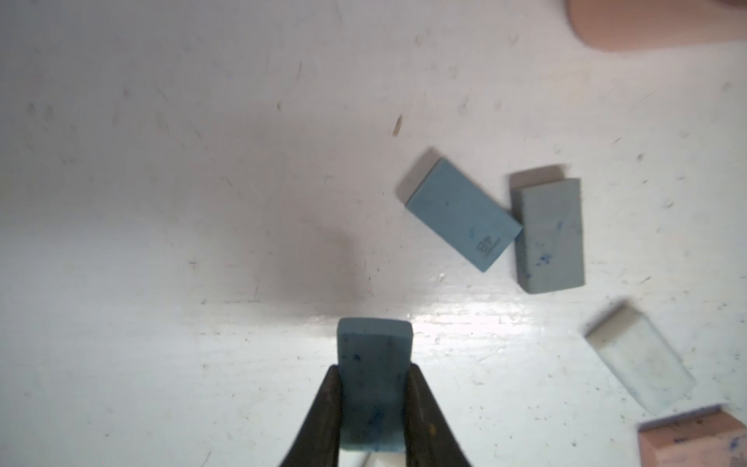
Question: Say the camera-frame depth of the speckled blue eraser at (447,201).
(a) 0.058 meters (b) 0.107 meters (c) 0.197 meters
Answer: (b)

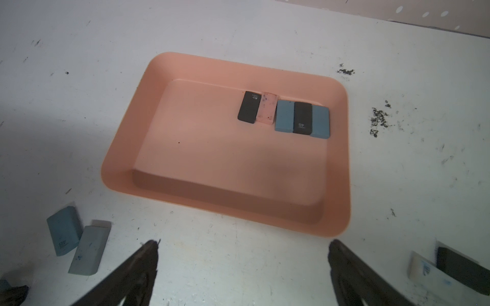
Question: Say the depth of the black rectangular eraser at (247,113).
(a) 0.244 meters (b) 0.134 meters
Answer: (a)

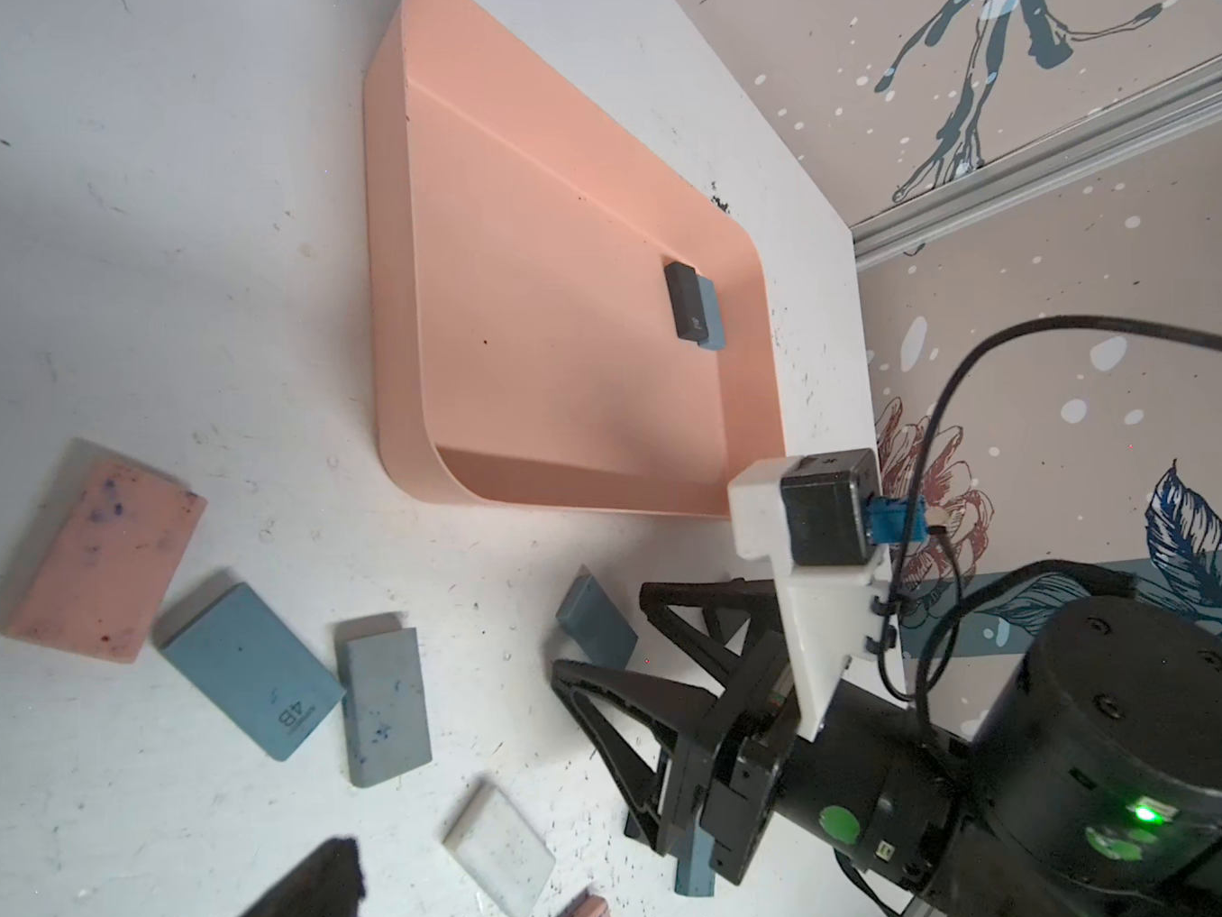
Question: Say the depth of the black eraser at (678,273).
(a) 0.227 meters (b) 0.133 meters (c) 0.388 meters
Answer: (c)

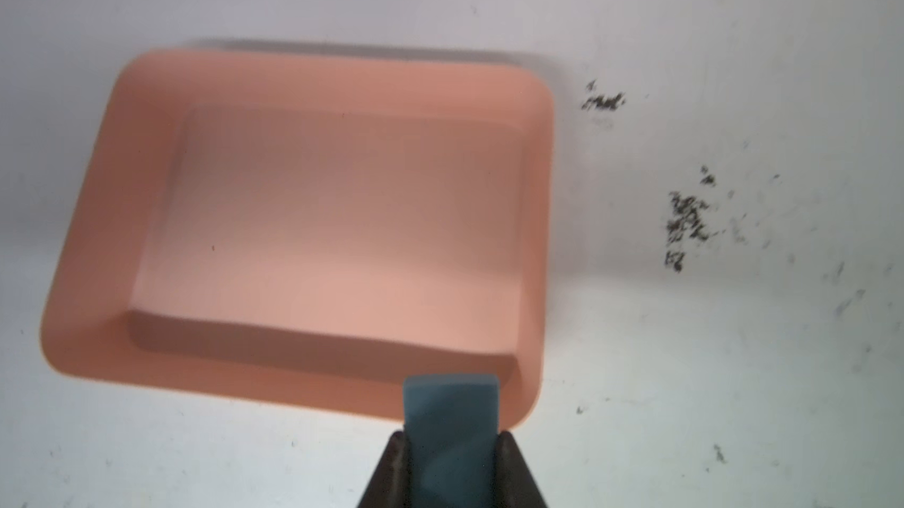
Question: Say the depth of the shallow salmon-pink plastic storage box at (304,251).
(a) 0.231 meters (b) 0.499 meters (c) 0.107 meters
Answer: (a)

